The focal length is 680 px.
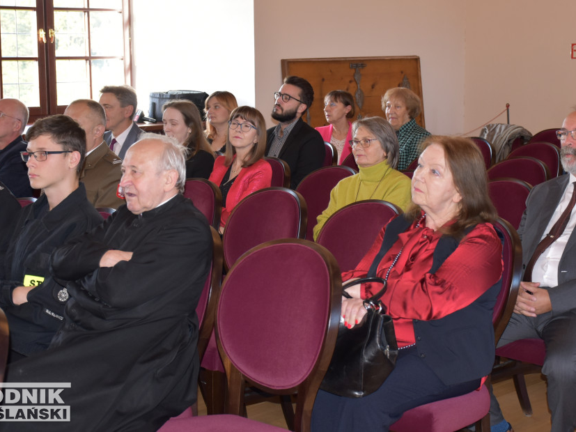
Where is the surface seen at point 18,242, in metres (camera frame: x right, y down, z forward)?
(-0.97, 0.10, 2.44)

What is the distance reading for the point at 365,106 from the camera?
8.23 m

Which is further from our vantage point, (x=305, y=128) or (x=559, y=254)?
(x=305, y=128)

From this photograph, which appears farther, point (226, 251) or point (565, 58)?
point (565, 58)

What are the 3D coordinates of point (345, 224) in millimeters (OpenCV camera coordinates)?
(218, 31, 2600)

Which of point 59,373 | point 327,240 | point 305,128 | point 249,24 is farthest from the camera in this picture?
point 249,24

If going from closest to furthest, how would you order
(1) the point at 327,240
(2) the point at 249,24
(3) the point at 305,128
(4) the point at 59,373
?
1. (4) the point at 59,373
2. (1) the point at 327,240
3. (3) the point at 305,128
4. (2) the point at 249,24

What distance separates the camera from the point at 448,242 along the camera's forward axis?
80.8 inches

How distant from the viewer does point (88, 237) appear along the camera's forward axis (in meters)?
2.25

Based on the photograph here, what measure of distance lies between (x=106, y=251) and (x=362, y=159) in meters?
1.53

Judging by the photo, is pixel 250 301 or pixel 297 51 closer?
pixel 250 301

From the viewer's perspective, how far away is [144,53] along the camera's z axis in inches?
322

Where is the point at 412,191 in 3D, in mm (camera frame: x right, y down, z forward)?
(394, -78, 2158)

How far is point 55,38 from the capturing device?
7529 millimetres

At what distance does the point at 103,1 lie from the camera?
7.90 metres

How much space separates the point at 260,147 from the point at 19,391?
7.77 feet

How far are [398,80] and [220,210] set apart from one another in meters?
5.76

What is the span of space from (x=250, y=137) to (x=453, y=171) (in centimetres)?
199

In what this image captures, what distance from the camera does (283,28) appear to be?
7.54 meters

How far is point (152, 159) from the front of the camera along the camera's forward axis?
83.7 inches

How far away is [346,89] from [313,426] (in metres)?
6.49

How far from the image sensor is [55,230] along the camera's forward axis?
2.35m

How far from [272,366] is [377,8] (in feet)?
23.6
